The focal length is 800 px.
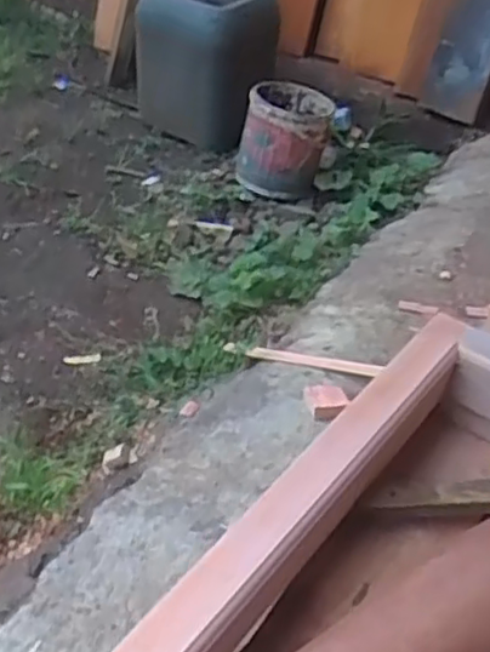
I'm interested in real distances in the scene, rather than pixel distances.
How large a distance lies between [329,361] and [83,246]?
582 millimetres

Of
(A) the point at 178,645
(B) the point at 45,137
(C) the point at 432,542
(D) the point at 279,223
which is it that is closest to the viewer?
(A) the point at 178,645

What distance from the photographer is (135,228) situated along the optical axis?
1539 millimetres

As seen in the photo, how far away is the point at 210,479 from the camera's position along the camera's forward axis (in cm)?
95.7

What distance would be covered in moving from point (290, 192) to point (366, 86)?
0.480 metres

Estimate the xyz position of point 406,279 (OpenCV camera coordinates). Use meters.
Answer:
(0.260, -0.074, 1.301)

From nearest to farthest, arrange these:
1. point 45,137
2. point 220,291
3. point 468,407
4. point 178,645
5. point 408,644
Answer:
point 408,644 < point 178,645 < point 468,407 < point 220,291 < point 45,137

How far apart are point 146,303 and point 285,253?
0.287 m

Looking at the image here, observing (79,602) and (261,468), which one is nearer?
(79,602)

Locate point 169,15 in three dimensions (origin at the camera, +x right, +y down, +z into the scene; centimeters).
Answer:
(-16.4, -66.7, 174.2)

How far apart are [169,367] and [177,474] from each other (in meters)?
0.227

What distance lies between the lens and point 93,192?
1.686 meters

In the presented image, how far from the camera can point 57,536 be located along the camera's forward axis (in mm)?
946

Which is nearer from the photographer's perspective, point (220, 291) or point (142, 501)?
point (142, 501)

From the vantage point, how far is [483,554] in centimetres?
39.3

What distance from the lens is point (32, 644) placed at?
0.778 metres

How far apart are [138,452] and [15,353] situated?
30.3cm

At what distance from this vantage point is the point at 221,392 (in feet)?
3.703

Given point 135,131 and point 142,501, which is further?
point 135,131

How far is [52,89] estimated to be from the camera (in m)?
2.046

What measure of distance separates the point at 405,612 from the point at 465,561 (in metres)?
0.039

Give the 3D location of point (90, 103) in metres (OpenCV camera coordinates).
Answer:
(-0.386, -0.552, 2.001)

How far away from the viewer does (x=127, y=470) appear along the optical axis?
3.364 feet
